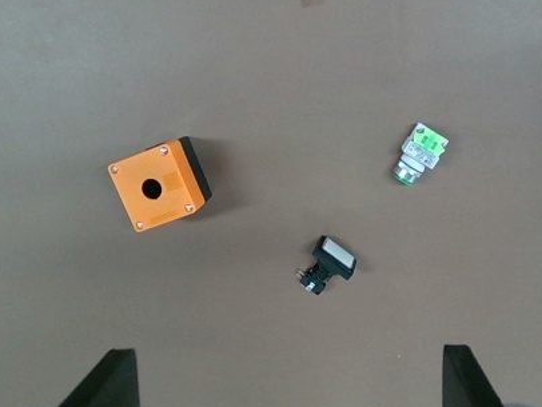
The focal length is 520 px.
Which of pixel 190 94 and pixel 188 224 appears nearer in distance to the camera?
pixel 190 94

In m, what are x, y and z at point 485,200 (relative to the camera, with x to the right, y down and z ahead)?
(0.240, -0.003, 0.559)

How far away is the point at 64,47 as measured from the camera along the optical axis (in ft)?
1.94

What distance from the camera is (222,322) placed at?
65.3cm

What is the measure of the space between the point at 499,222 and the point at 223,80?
0.35 meters

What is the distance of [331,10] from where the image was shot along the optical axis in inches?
20.96

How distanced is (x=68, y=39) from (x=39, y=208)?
205 millimetres

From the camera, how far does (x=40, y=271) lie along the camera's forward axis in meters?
0.67

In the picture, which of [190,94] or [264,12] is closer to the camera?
[264,12]

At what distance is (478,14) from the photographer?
1.666 ft

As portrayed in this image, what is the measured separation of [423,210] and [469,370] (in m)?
0.46

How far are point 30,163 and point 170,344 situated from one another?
27.6 cm

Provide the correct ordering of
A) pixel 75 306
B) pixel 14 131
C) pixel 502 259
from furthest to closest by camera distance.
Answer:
pixel 75 306
pixel 14 131
pixel 502 259

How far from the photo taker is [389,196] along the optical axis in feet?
1.89

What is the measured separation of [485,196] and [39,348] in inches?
22.95

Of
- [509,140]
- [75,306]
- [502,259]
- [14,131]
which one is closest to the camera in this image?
[509,140]

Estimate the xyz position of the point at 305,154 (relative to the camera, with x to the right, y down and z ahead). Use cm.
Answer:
(3.9, -5.6, 57.9)

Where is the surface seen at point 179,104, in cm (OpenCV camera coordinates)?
(-10.2, -11.2, 58.8)

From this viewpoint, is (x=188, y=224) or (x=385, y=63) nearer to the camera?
(x=385, y=63)

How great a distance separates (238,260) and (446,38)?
1.135ft

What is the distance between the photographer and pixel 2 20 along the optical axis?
59.5cm

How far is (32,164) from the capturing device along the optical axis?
63.6 cm

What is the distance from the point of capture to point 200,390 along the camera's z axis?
0.68 meters
